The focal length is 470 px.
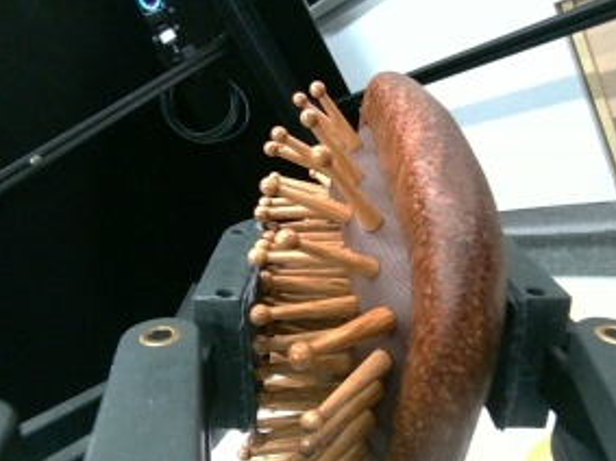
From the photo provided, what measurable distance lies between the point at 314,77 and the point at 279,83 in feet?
0.354

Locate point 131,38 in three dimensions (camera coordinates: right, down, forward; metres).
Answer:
(-0.488, -0.534, 1.308)

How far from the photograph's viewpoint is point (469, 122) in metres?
1.467

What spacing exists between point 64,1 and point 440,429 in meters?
1.437

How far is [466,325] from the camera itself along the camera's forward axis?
0.215ft

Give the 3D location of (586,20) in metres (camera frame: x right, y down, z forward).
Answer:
(0.524, -0.395, 0.868)

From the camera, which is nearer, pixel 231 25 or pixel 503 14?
pixel 503 14

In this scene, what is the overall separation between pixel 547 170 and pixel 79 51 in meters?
1.367

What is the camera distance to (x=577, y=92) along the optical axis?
4.057ft

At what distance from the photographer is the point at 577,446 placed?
0.239 feet

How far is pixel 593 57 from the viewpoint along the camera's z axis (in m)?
1.183

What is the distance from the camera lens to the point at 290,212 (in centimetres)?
11.2

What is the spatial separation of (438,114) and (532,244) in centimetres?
160.5

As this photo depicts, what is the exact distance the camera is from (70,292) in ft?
4.020

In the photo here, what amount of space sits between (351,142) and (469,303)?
0.184 feet

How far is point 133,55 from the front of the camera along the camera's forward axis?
1317 mm

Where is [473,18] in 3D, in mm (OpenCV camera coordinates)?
(446, -571, 1252)

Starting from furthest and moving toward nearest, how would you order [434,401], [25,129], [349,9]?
1. [349,9]
2. [25,129]
3. [434,401]

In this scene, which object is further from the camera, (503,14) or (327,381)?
(503,14)

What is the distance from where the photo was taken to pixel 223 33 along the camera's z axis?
1426 mm

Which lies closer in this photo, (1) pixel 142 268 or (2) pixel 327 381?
(2) pixel 327 381

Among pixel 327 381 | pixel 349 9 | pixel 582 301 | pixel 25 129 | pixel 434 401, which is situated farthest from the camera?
pixel 349 9

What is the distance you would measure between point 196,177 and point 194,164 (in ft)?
0.132
